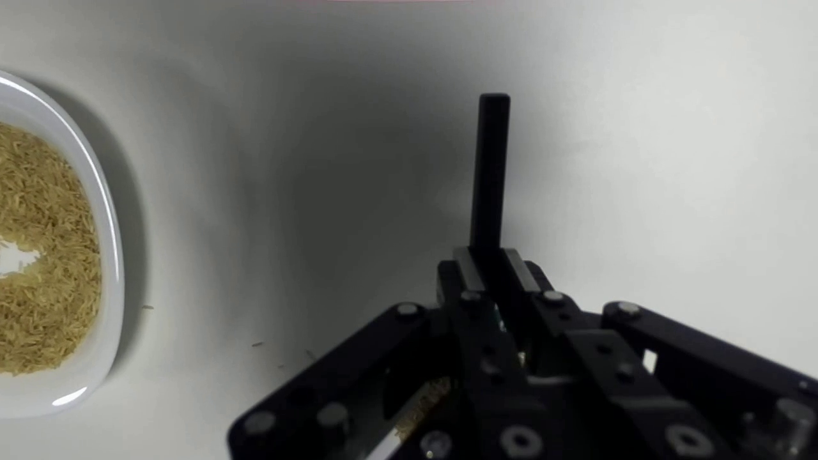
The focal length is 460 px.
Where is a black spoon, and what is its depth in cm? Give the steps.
Pixel: (491, 172)
Endpoints: (484, 250), (495, 93)
Apparent span = sqrt((495 - 484)**2 + (250 - 93)**2) = 157 px
True span ~ 5.4 cm
Depth = focal length * true span / apparent span = 460 * 5.4 / 157 = 15.8 cm
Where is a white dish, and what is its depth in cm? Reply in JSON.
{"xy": [109, 255], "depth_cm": 27.5}
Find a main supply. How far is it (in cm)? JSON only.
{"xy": [61, 282], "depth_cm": 29.1}
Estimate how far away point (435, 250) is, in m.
0.278
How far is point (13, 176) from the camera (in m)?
0.284
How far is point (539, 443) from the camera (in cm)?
7.2
